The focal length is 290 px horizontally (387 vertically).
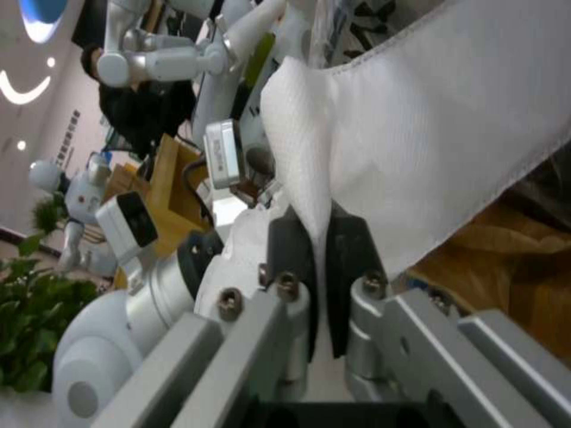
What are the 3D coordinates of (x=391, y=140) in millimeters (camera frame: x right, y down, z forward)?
(55, -28, 150)

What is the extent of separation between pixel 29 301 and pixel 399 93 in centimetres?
336.3

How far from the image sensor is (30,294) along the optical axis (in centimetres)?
259.7

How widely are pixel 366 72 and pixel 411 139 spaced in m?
0.04

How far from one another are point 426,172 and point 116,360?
0.26 meters

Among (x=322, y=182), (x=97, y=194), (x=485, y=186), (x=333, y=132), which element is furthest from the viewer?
(x=97, y=194)

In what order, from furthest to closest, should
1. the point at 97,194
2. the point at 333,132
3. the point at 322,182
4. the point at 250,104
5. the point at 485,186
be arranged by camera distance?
the point at 97,194
the point at 250,104
the point at 485,186
the point at 333,132
the point at 322,182

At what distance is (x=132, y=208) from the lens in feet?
0.84

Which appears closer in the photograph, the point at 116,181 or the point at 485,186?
the point at 485,186

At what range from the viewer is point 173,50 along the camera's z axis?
3.298ft

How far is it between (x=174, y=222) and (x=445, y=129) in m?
1.20

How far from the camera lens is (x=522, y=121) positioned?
0.530 feet

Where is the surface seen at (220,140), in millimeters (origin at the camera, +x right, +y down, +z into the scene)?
(-53, -45, 240)

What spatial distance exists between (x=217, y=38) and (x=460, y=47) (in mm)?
1018

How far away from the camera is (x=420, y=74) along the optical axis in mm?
152

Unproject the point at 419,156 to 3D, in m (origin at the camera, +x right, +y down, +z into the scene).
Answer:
(0.071, -0.022, 0.153)

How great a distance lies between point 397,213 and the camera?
0.15 meters

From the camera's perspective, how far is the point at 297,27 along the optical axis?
1144 millimetres

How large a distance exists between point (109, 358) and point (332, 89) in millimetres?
237

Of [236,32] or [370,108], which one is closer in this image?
[370,108]

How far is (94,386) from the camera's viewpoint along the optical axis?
23.5 cm

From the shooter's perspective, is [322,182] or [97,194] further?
[97,194]

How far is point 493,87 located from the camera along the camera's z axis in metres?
0.16
